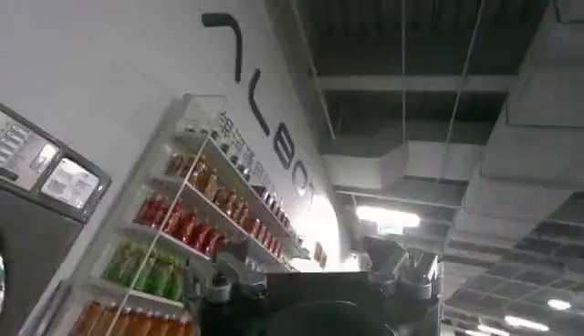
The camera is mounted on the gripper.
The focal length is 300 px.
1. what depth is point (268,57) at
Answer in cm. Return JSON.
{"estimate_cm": 334.1}
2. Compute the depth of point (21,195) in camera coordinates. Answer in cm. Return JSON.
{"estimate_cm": 61.2}
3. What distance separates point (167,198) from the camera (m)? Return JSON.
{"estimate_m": 2.035}
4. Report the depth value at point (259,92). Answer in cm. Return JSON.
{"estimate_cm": 326.6}
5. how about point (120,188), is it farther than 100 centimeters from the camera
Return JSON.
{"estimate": true}
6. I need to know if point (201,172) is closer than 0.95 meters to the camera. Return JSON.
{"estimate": false}
